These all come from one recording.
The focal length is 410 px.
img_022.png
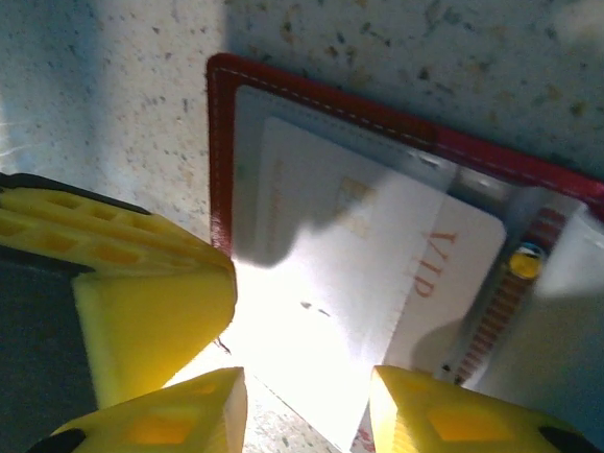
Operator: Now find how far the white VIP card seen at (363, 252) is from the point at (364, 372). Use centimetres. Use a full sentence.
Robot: The vector from the point at (364, 372) to the white VIP card seen at (363, 252) has a length of 3.4 cm.
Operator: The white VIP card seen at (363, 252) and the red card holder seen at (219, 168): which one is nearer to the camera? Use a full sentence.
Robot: Of the two, the white VIP card seen at (363, 252) and the red card holder seen at (219, 168), the one nearest the camera is the white VIP card.
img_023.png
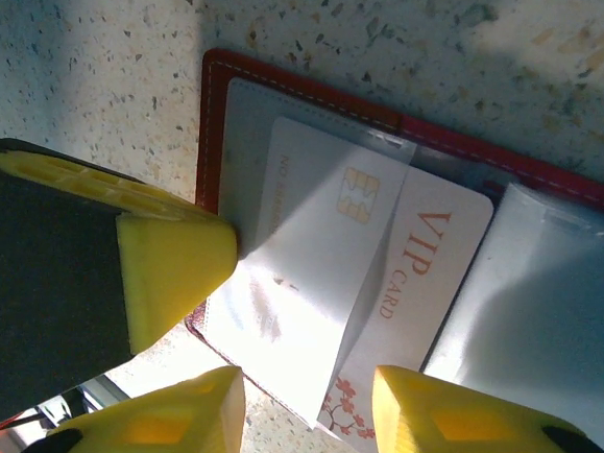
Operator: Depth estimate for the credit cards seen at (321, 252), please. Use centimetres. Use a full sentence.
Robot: Looking through the camera, the credit cards seen at (321, 252) is about 10.3 cm away.
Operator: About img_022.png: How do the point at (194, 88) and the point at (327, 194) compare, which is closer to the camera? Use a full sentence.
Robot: Comparing how far the point at (194, 88) and the point at (327, 194) are from the camera, the nearer is the point at (327, 194).
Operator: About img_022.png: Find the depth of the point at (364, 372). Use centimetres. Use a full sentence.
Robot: The z-distance from the camera to the point at (364, 372) is 10.1 cm.
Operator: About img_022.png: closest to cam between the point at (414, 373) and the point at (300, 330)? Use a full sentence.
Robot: Comparing the point at (414, 373) and the point at (300, 330), the smaller distance from the camera belongs to the point at (414, 373).
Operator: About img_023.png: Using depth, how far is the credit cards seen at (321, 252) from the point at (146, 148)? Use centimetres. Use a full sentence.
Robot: The vector from the credit cards seen at (321, 252) to the point at (146, 148) has a length of 8.0 cm.
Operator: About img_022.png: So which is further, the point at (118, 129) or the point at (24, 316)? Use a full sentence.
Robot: Between the point at (118, 129) and the point at (24, 316), the one lying at greater depth is the point at (118, 129).
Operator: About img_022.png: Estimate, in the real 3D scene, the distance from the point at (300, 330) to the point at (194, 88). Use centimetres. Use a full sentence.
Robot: The Euclidean distance from the point at (300, 330) to the point at (194, 88) measures 7.4 cm.
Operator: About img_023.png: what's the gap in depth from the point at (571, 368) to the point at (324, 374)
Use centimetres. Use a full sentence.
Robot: The extra depth of the point at (324, 374) over the point at (571, 368) is 4.1 cm.
